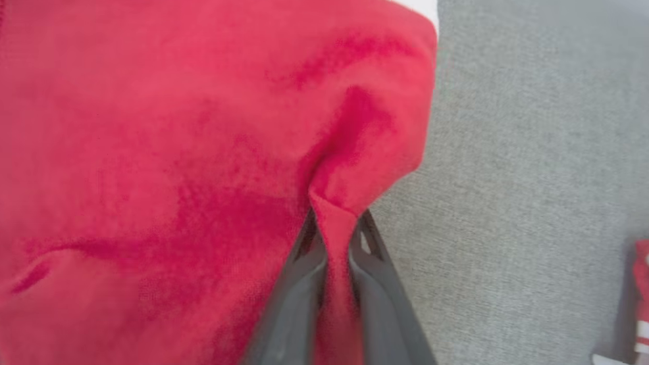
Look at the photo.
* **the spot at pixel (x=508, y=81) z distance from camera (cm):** 18
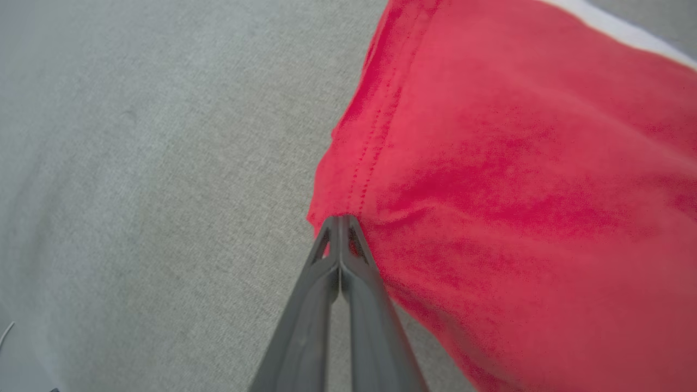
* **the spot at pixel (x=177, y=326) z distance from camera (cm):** 15
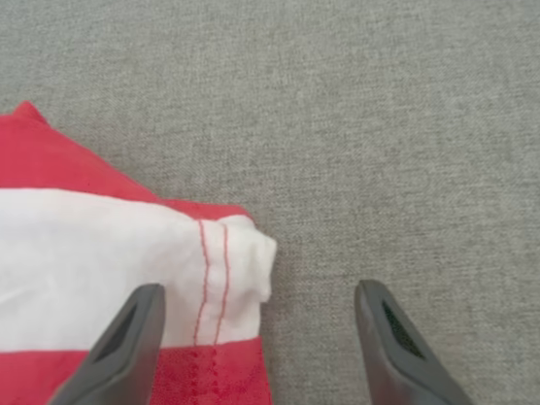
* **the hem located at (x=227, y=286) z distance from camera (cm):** 11
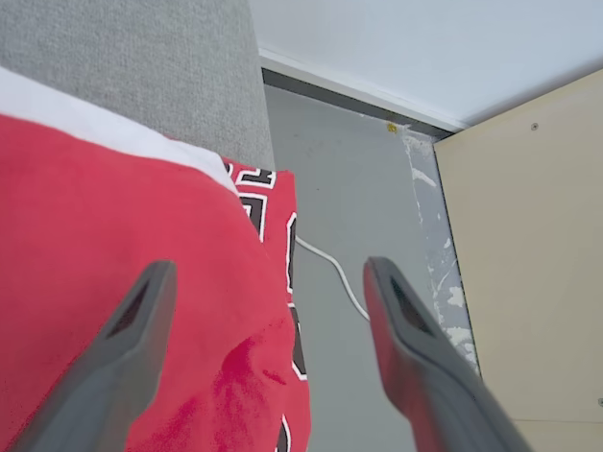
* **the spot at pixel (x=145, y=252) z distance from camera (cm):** 16
